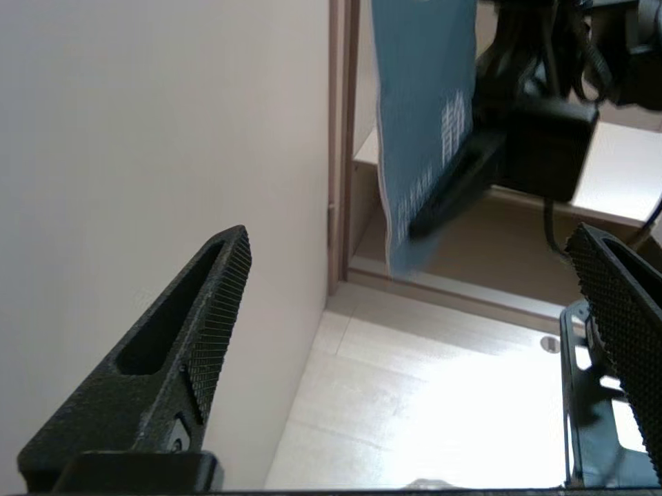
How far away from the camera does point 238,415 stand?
2.297 feet

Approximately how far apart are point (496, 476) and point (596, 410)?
619 millimetres

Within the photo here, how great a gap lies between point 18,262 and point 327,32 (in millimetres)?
667

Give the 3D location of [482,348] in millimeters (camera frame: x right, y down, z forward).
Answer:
(423, 282, 1214)

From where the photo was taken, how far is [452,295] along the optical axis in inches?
51.97

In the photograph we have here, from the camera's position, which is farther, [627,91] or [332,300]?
[332,300]

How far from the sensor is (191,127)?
443mm

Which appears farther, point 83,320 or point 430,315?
point 430,315

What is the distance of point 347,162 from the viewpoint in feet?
3.44

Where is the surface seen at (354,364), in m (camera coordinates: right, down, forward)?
(0.063, 0.296, 1.134)

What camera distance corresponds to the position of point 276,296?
31.18 inches

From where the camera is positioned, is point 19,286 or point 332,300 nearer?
point 19,286

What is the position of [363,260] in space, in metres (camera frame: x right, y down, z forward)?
(0.100, 0.039, 1.366)

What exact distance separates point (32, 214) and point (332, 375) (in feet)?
2.94

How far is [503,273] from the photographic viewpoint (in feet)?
4.60

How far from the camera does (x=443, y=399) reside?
1094 millimetres

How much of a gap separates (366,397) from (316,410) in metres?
0.12

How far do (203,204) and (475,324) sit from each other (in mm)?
995

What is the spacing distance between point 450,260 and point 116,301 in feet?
3.87

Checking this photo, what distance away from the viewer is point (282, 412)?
96.1 centimetres

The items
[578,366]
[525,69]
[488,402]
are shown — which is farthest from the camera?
[488,402]

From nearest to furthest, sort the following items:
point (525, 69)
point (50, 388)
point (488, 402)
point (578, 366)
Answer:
point (525, 69), point (50, 388), point (578, 366), point (488, 402)

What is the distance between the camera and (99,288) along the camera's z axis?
14.41 inches
